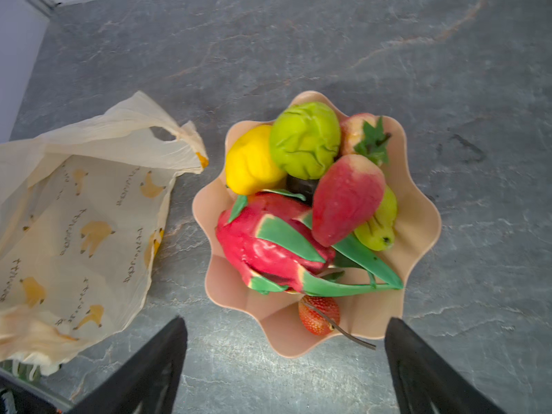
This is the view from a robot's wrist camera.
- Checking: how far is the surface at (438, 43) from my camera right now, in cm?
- 28.5 cm, roughly.
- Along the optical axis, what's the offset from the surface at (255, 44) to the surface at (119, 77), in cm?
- About 8.7 cm.
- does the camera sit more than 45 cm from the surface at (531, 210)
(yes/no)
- no
